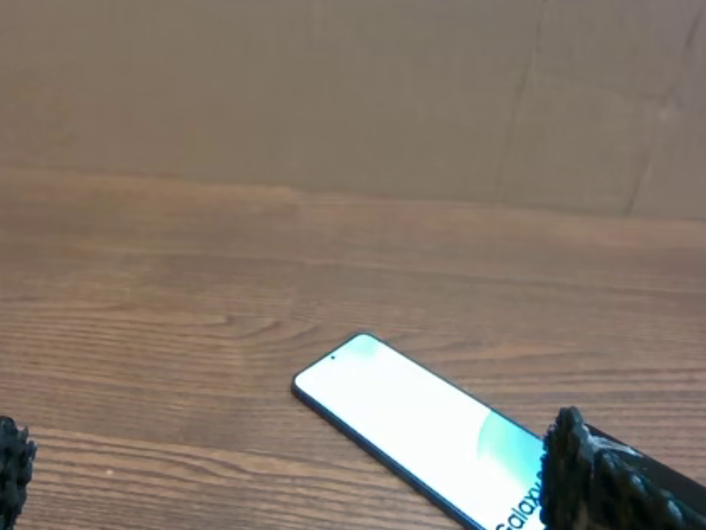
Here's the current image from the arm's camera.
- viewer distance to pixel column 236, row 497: 10.9 in
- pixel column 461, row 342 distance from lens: 16.0 in
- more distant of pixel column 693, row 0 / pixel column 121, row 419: Pixel column 693, row 0
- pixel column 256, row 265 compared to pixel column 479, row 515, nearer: Pixel column 479, row 515
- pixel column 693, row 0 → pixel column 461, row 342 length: 15.9 in
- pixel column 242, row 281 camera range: 17.5 in
